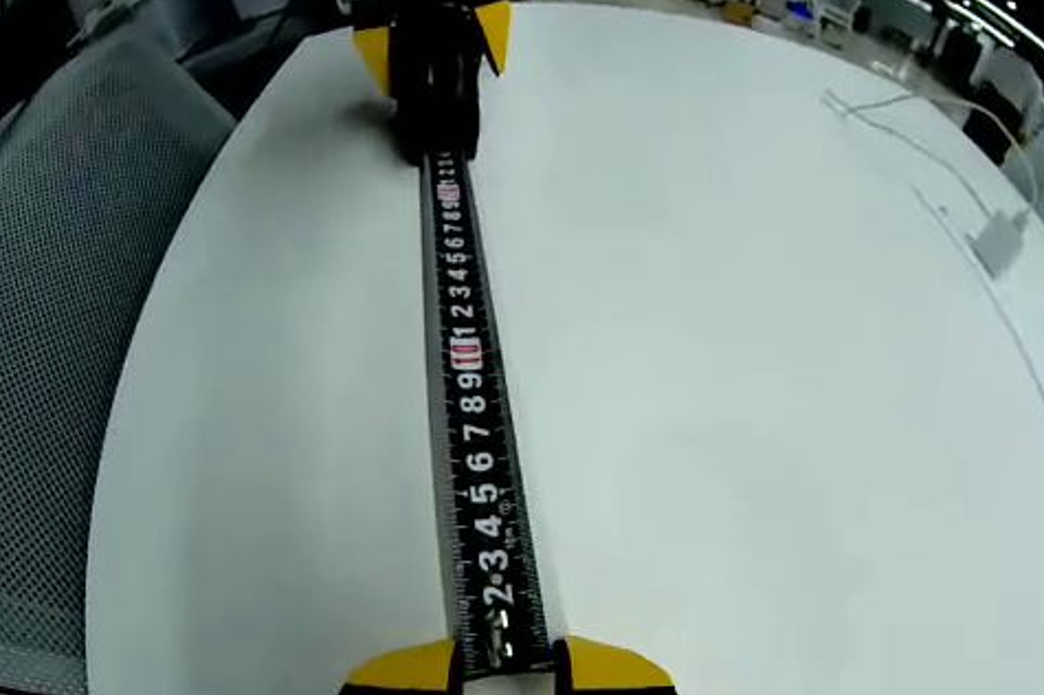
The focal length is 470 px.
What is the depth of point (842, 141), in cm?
24.6
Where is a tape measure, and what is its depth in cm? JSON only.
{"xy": [484, 515], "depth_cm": 13.7}
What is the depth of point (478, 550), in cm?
13.1
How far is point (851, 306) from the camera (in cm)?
17.3
